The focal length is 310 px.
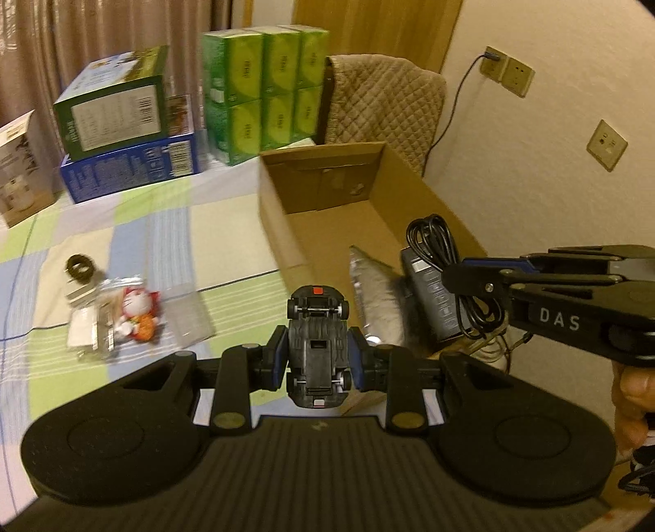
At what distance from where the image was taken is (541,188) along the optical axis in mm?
614

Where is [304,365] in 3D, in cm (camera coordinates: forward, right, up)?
(13.6, -0.7, -4.9)

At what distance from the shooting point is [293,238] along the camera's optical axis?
0.31m

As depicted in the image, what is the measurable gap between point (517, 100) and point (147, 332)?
916 millimetres

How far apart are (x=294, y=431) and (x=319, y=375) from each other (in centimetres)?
7.8

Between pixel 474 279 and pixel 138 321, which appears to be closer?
pixel 474 279

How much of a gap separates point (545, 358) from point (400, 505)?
3.103 feet

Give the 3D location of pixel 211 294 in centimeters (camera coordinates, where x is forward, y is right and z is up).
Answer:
(39.7, -14.7, -4.7)

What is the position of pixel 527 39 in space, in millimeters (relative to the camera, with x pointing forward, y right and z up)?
(473, 520, 552)

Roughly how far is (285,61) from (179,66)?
1007 mm

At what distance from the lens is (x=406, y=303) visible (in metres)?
0.37

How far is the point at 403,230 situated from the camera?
48.2cm

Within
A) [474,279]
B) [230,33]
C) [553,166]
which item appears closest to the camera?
[474,279]

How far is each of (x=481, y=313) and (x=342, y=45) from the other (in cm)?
71.8

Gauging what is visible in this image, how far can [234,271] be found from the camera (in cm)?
42.5

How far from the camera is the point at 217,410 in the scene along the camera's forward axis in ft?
0.21

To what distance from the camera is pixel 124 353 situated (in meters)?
0.32

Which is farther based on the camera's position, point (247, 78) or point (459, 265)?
point (247, 78)

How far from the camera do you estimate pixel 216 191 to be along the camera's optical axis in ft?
1.72

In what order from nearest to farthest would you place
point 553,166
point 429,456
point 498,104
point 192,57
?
1. point 429,456
2. point 553,166
3. point 498,104
4. point 192,57

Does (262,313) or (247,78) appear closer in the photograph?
(262,313)

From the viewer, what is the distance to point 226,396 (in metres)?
0.07

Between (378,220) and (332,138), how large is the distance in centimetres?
34.0
